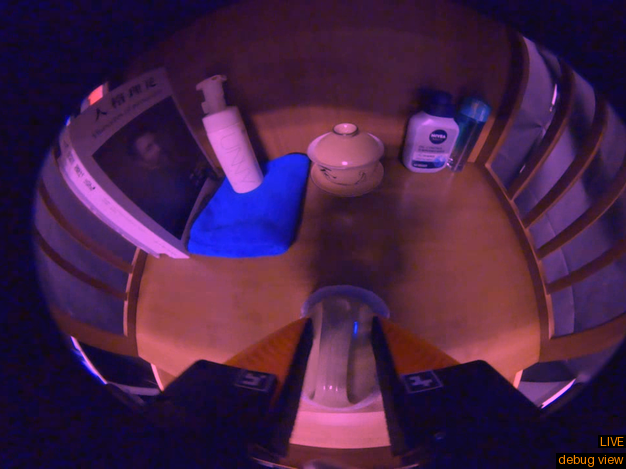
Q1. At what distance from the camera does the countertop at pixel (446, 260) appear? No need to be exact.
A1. 17 centimeters

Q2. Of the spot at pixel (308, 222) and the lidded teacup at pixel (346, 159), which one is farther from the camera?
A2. the spot at pixel (308, 222)

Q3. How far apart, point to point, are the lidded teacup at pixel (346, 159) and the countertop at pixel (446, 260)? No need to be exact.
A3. 15 centimeters

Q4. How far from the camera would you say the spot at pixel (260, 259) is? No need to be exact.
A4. 20 centimeters

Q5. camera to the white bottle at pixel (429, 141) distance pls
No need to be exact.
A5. 18 centimeters

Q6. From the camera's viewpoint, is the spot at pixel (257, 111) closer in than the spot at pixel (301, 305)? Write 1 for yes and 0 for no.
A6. 0

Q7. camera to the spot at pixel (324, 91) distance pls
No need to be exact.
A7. 17 centimeters

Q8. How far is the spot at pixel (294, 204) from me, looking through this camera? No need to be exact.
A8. 22 centimeters

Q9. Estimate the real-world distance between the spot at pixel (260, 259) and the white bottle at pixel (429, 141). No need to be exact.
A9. 23 centimeters

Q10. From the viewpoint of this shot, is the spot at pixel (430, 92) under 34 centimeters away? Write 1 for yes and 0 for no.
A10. 1

